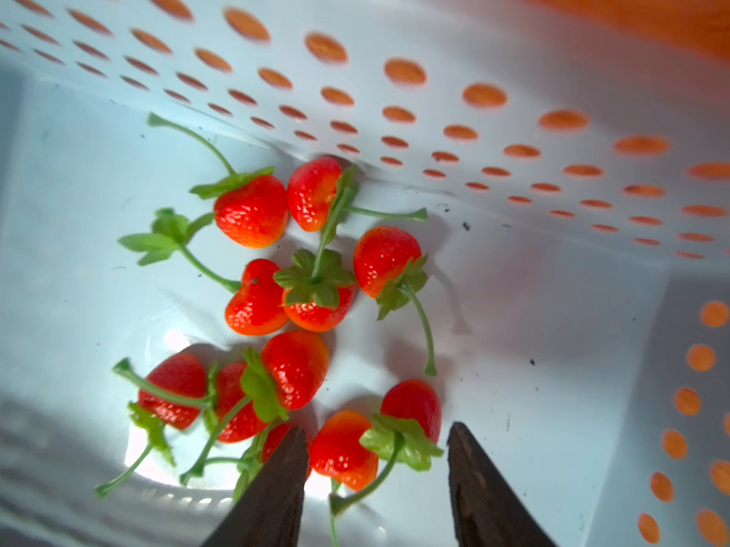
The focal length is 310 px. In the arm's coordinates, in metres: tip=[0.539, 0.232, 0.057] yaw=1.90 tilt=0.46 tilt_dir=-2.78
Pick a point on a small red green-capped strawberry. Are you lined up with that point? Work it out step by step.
Small red green-capped strawberry: at (341, 460)
Going straight down, the gripper lands at: (382, 413)
Gap right in the picture ≈ -0.015 m
Gap up in the picture ≈ -0.017 m
Picture right, in the arm's axes = (cos(yaw), sin(yaw)) = (cos(1.90), sin(1.90)) = (-0.323, 0.946)
Picture up, in the arm's axes = (-sin(yaw), cos(yaw)) = (-0.946, -0.323)
Move = gap right * picture right + gap up * picture up = -0.015 * (-0.323, 0.946) + (-0.017) * (-0.946, -0.323) = (0.021, -0.009) m
Target = tip + move = (0.539, 0.232) + (0.021, -0.009) = (0.560, 0.223) m
Length of the move = sqrt(0.021^2 + (-0.009)^2) = 0.023 m
Lined up (within 0.02 m)? 0.023 >= 0.02, so no
